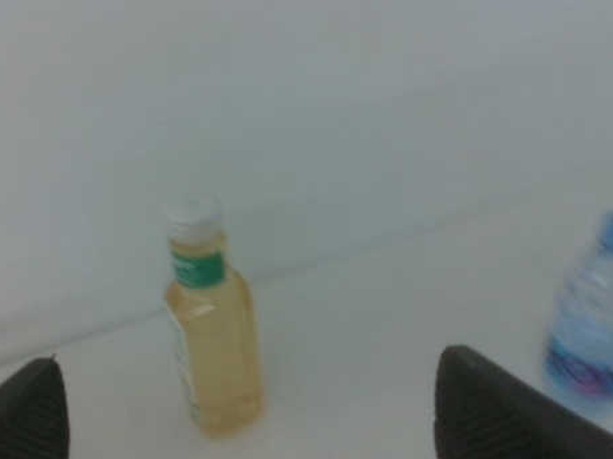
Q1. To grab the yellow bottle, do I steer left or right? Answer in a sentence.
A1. For the yellow bottle, it's left.

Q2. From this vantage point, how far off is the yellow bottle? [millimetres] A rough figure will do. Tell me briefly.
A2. Maybe 435 millimeters.

